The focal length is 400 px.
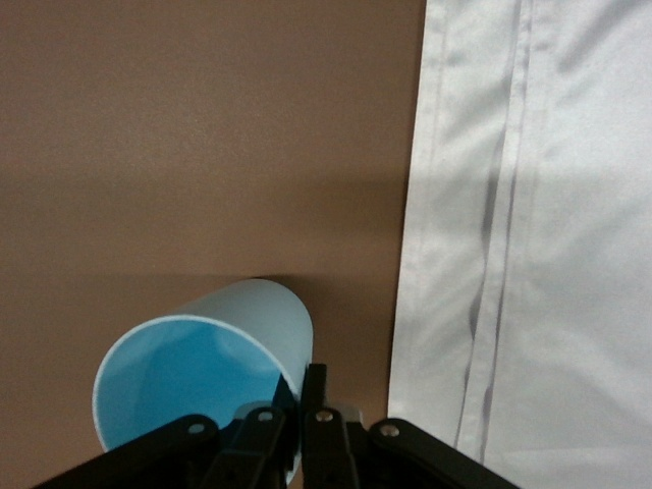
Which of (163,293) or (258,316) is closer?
(258,316)

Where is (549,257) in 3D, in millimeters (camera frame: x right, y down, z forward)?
(116, 4, 206)

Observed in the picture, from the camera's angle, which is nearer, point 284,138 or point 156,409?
point 156,409

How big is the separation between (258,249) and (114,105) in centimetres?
10.1

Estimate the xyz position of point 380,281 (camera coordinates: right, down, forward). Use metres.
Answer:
(0.027, 0.017, 0.211)

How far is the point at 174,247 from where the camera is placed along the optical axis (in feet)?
0.686

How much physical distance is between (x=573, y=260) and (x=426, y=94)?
116 mm

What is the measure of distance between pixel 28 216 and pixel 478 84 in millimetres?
240

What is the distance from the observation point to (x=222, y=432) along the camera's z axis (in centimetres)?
11.9

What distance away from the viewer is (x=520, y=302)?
210 millimetres

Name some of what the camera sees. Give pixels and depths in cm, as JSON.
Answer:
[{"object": "blue cup", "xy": [204, 378], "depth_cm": 19.7}]

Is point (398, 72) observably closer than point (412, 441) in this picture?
No

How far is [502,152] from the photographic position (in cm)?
19.5

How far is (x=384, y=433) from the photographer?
4.28 inches

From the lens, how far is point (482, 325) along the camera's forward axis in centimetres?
21.2

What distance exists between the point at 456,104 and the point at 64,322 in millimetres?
238

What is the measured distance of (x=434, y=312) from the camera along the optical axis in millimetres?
213

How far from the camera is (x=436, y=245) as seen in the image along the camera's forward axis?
0.674ft
